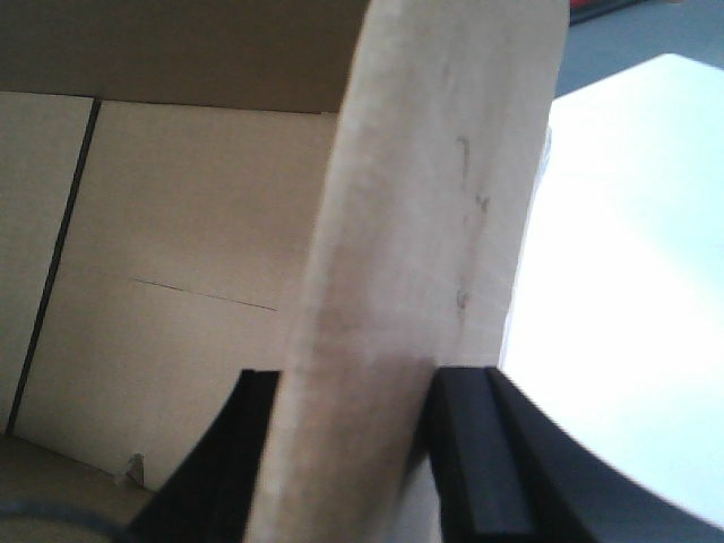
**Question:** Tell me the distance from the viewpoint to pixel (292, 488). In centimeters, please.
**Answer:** The camera is 6.6 centimeters from pixel (292, 488).

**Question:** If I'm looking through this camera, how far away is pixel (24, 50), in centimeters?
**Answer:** The camera is 35.6 centimeters from pixel (24, 50).

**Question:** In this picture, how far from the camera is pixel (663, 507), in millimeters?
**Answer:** Pixel (663, 507) sits about 64 millimeters away.

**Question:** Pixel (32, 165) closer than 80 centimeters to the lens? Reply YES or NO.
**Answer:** YES

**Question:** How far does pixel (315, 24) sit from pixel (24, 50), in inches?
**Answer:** Roughly 8.7 inches in a straight line.

